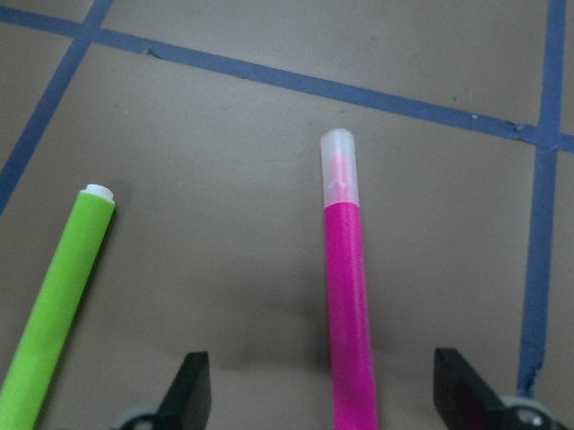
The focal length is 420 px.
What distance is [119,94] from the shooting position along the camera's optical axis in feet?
0.691

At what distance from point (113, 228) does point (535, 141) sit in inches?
7.93

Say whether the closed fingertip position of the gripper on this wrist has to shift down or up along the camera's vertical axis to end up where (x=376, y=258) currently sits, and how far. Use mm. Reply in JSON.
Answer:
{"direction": "up", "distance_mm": 39}

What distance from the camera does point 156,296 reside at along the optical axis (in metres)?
0.177

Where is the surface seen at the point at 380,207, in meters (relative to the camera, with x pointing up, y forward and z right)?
(0.003, 0.189, 0.042)

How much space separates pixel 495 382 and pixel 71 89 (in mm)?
237

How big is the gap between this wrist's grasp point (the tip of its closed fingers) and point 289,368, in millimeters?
14

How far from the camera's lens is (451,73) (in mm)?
213

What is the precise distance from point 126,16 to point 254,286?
165mm

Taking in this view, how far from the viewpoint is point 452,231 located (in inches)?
7.29

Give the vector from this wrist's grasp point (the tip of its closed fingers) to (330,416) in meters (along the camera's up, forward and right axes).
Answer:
(-0.020, 0.001, 0.004)

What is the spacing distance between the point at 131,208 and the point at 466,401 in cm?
15.3

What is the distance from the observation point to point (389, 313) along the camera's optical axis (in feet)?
0.570

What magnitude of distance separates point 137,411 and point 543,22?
10.74 inches

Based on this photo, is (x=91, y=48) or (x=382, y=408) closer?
(x=382, y=408)

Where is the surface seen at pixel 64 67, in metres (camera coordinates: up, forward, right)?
(0.077, 0.216, -0.117)

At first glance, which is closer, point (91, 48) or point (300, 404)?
point (300, 404)

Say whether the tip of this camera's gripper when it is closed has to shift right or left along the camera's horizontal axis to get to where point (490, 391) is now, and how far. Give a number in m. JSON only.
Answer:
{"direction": "right", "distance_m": 0.045}

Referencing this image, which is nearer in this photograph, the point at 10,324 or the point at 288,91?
the point at 10,324

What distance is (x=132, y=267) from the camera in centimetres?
18.1

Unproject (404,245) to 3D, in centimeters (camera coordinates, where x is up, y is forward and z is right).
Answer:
(-1.3, 18.3, 5.1)

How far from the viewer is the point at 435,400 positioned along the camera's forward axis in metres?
0.147

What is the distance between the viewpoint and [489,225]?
186 millimetres

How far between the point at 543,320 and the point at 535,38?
14.7cm

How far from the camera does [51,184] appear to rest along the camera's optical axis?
0.195m
